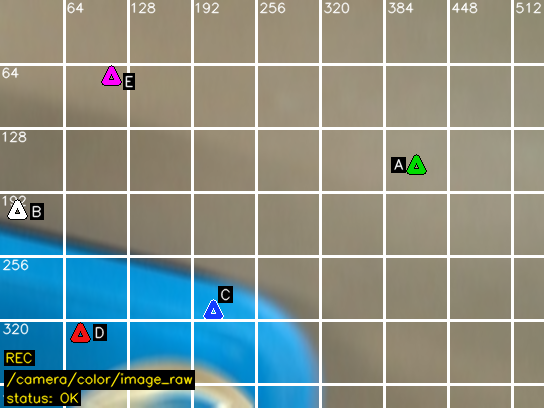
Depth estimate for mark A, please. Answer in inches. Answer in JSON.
{"answer_in": 9.9}

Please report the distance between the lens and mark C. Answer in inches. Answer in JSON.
{"answer_in": 8.5}

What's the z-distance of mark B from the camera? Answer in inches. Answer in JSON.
{"answer_in": 9.4}

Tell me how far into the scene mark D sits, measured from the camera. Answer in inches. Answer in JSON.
{"answer_in": 9.5}

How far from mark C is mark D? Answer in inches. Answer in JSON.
{"answer_in": 2.2}

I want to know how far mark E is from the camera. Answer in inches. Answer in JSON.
{"answer_in": 9.4}

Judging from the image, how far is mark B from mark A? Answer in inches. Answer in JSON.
{"answer_in": 5.5}

